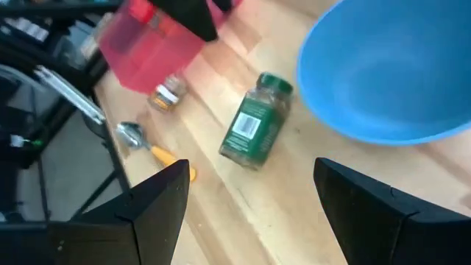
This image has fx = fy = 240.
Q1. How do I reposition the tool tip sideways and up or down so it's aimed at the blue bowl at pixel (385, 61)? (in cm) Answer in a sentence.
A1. Relative to where the gripper currently aims, the blue bowl lies 14.6 centimeters right and 3.6 centimeters up.

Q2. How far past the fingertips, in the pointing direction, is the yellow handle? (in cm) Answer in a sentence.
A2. Ignoring sideways offset, the yellow handle is ahead of the fingertips along the gripper's pointing direction by 23.7 centimeters.

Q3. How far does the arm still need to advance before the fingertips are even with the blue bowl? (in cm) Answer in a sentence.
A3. The forward distance from the fingertips along the tool axis to the blue bowl is 16.1 centimeters.

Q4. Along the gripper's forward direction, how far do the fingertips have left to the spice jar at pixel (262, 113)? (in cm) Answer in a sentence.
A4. The fingertips would draw level with the spice jar at pixel (262, 113) after a forward move of 15.9 centimeters.

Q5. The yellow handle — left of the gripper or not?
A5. Yes

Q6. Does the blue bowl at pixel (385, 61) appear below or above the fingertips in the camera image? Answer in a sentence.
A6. The blue bowl at pixel (385, 61) appears above the fingertips in the camera image.

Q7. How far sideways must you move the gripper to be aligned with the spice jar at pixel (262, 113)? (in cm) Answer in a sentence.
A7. To be in line with the spice jar at pixel (262, 113), the fingertips should slide 2.0 centimeters right.

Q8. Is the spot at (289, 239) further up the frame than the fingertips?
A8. No.

